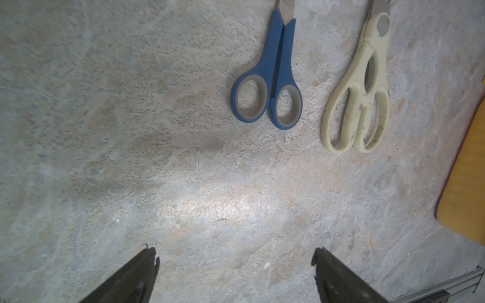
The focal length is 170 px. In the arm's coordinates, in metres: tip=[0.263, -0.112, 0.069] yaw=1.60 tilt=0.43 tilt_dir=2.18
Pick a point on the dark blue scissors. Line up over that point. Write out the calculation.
Dark blue scissors: pixel (271, 75)
Going straight down, the gripper lands at: (212, 204)
Error right in the image ≈ 0.048 m
Error up in the image ≈ 0.100 m
Image right, in the arm's axes = (cos(yaw), sin(yaw)) = (cos(1.60), sin(1.60)) = (-0.029, 1.000)
Image up, in the arm's axes = (-sin(yaw), cos(yaw)) = (-1.000, -0.029)
Move = error right · image right + error up · image up = 0.048 · (-0.029, 1.000) + 0.100 · (-1.000, -0.029) = (-0.101, 0.045) m
Goal = tip + move = (0.263, -0.112) + (-0.101, 0.045) = (0.162, -0.067) m
Distance to move = √((-0.101)² + 0.045²) = 0.111 m
Lined up before the move (within 0.02 m)? 0.111 ≥ 0.02, so no
